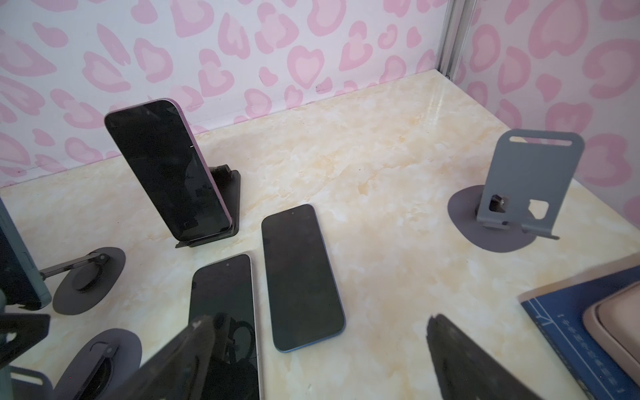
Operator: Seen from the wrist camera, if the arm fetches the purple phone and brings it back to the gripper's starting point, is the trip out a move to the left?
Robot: yes
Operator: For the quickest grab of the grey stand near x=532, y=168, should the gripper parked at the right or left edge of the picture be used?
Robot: right
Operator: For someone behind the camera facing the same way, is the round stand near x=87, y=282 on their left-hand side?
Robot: yes
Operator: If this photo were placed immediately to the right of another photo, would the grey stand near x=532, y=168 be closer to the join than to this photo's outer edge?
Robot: no
